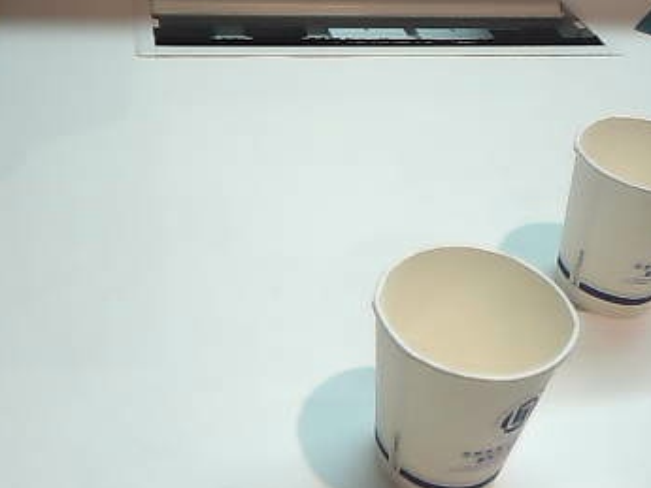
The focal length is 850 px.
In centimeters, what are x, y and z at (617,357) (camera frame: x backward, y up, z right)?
(-42.7, -5.6, 14.4)

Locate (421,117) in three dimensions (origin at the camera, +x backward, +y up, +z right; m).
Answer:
(-0.594, 0.089, 0.067)

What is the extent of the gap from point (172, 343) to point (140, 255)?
0.220ft

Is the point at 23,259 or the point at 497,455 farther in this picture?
the point at 23,259

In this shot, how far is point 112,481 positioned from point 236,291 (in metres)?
0.122

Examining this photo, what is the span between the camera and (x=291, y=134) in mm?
560

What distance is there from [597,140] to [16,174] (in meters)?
0.325

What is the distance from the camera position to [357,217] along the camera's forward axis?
1.631 feet

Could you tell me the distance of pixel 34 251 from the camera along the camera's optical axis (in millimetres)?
447

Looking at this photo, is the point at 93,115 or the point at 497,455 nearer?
the point at 497,455

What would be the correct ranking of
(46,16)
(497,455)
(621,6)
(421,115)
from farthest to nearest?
(621,6)
(46,16)
(421,115)
(497,455)

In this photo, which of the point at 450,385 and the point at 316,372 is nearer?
the point at 450,385

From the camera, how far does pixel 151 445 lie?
1.182ft

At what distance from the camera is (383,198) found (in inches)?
20.21

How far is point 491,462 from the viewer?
0.335 metres

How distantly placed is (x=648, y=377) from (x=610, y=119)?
0.131 m

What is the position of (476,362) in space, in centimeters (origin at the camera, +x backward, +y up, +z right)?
(-36.8, -5.1, 6.4)

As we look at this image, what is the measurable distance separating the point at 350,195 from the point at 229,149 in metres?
0.086

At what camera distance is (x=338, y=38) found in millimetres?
682

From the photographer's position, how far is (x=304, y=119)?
0.577 metres

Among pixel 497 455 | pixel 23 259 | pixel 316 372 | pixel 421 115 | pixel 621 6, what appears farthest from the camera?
pixel 621 6

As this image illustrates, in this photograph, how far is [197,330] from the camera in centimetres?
41.4

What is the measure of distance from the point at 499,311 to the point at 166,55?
0.377 m
